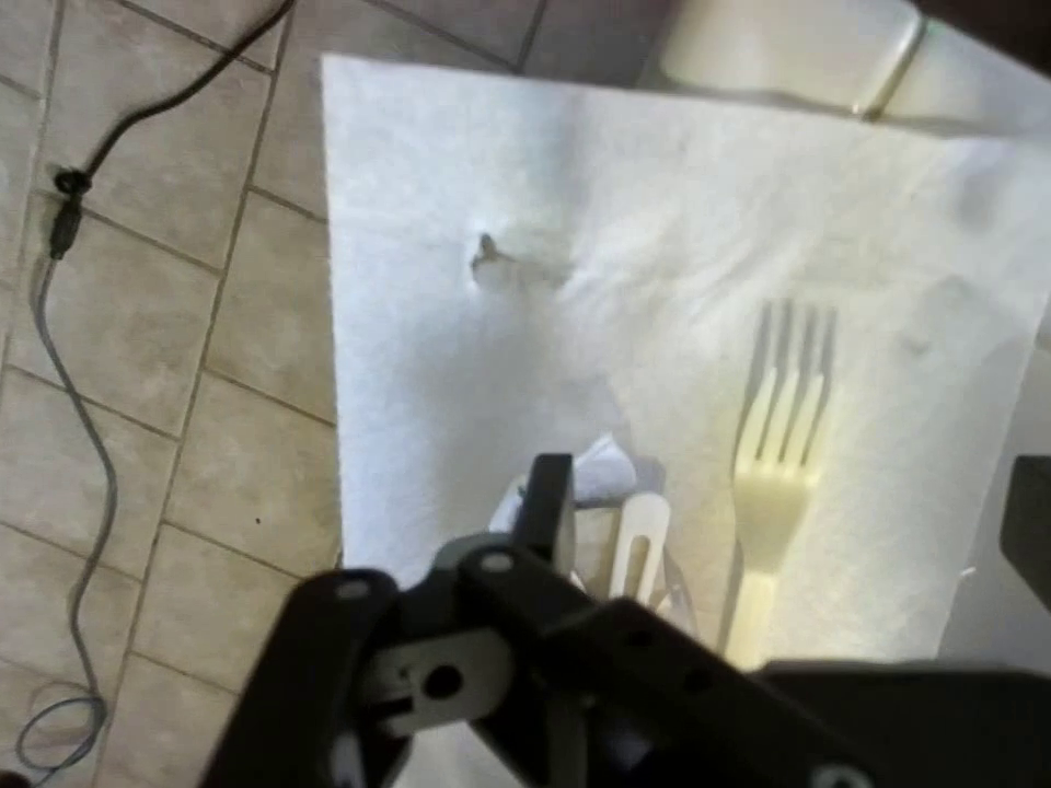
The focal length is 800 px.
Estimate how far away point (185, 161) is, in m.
1.185
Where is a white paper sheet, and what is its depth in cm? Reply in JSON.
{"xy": [411, 361], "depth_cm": 21.2}
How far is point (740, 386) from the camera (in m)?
0.218
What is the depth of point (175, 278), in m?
1.255
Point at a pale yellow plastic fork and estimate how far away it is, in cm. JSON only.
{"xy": [771, 507], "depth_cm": 23.1}
